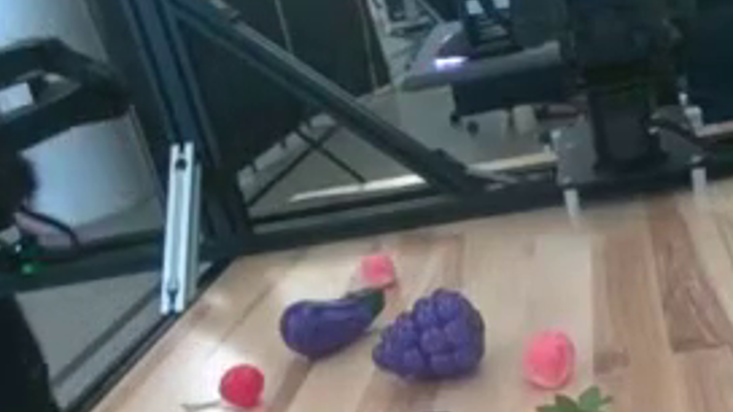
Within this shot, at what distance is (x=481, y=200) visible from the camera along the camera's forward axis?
2.479 feet

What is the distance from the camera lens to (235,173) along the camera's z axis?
0.808m

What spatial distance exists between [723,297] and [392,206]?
0.359 m

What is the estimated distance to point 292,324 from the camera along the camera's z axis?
1.853 ft

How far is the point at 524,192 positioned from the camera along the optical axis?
0.743m

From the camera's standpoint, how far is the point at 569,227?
2.242 ft

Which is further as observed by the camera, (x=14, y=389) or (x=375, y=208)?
(x=375, y=208)

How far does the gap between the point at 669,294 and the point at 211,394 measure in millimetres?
291

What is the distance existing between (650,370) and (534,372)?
62 mm

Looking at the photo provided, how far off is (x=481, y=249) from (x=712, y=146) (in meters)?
0.235

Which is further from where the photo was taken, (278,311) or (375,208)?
(375,208)

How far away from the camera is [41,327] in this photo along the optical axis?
0.774m

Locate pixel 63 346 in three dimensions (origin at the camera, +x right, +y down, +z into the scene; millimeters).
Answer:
(-224, 108, 715)

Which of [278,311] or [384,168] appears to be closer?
[278,311]

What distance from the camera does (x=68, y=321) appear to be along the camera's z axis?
2.529 feet

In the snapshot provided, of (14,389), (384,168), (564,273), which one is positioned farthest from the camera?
(384,168)

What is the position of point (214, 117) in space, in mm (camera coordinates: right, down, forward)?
(-122, -72, 790)

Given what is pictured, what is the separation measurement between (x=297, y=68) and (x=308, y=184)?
196mm

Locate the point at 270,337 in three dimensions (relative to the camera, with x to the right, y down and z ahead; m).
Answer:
(-0.063, 0.092, 0.624)

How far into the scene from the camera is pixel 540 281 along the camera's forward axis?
0.599 metres

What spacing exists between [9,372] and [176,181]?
0.195 meters

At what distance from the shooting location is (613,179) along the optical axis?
70.5cm

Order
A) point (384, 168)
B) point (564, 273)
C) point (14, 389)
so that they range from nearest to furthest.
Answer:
point (564, 273) < point (14, 389) < point (384, 168)
